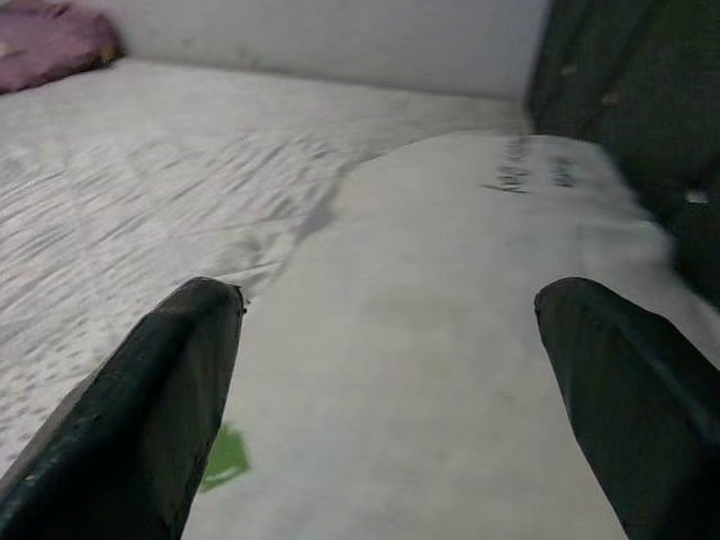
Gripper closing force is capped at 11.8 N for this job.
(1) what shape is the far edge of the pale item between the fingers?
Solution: Its far end is rounded, curving over at the left.
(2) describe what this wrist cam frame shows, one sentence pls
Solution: Two dark gripper fingers reach over a pale, flat sheet-like item with a green mark and some dark lettering, lying on a light patterned fabric surface.
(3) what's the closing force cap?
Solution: 11.8 N
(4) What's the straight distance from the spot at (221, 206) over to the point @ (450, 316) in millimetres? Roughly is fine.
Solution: 526
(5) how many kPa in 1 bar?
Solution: 1 bar is 100 kPa.
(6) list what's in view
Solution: Two dark gripper fingers, a pale item with print on it, a light patterned cloth, a purple fabric-like item, a pale wall and a dark panel.
